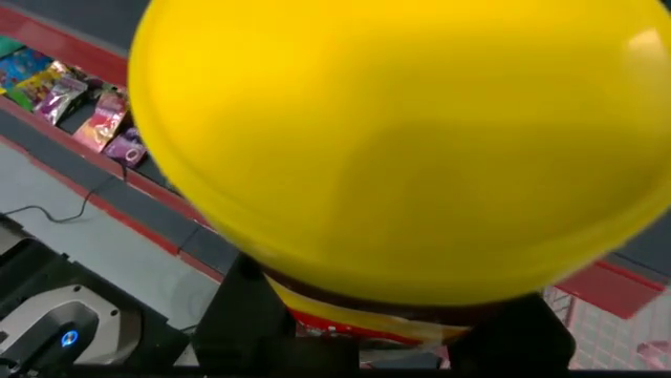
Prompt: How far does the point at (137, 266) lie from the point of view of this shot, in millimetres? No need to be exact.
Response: 1213 millimetres

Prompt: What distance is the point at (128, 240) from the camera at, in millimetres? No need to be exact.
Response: 1261 millimetres

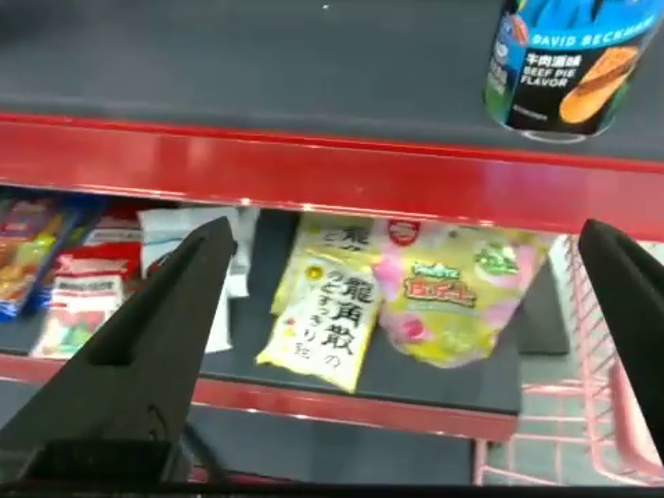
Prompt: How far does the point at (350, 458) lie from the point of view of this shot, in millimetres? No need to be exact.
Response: 885 millimetres

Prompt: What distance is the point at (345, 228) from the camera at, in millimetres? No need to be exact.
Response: 684 millimetres

